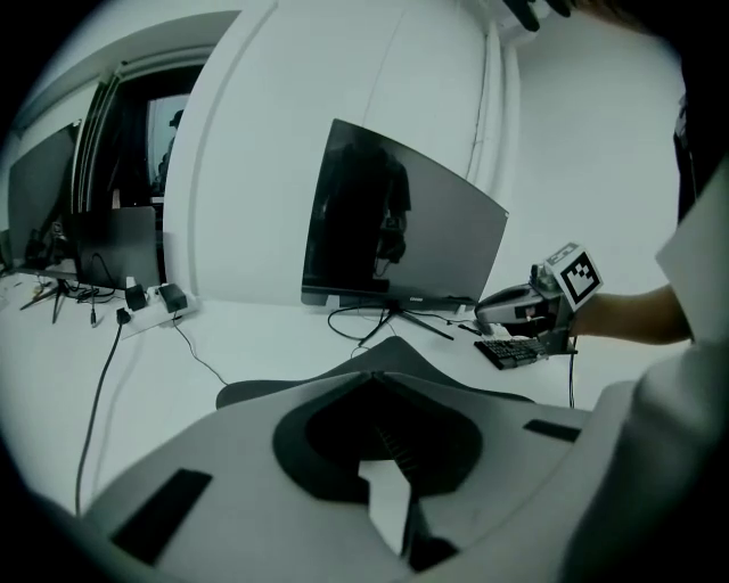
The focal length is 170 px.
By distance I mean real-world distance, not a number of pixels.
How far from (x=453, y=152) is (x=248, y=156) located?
2.523 feet

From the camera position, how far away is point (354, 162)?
0.974 feet

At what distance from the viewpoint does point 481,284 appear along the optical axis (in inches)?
21.85

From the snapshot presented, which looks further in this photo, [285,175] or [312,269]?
[285,175]

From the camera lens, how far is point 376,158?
12.01 inches

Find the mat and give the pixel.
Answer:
[269, 391]

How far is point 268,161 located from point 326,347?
0.544m

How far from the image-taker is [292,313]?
0.466 m

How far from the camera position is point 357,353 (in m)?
0.382

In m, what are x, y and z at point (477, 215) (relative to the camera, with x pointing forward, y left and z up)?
(0.439, -0.334, 0.222)

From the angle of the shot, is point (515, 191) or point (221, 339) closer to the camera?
point (221, 339)

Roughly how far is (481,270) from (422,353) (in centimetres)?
35.8

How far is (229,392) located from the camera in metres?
0.204

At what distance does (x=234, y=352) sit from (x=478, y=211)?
714mm

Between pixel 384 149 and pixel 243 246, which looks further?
pixel 243 246

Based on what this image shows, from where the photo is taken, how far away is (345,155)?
286 millimetres

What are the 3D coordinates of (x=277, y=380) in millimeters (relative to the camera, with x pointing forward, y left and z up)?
(256, 152, -157)

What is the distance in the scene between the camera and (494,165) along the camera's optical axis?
0.659m
